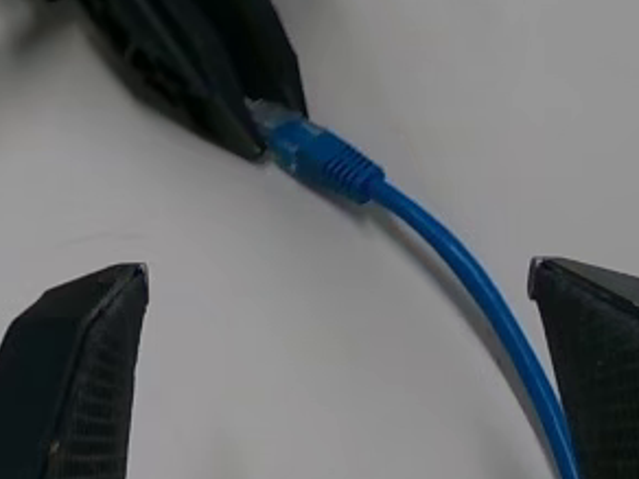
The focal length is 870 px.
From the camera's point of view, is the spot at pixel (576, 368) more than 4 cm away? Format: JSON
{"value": true}

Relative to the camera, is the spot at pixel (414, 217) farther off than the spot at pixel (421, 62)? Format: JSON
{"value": false}

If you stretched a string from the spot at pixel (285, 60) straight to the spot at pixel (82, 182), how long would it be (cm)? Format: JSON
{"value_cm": 5.9}

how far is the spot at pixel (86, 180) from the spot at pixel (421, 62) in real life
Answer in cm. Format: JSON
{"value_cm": 9.7}

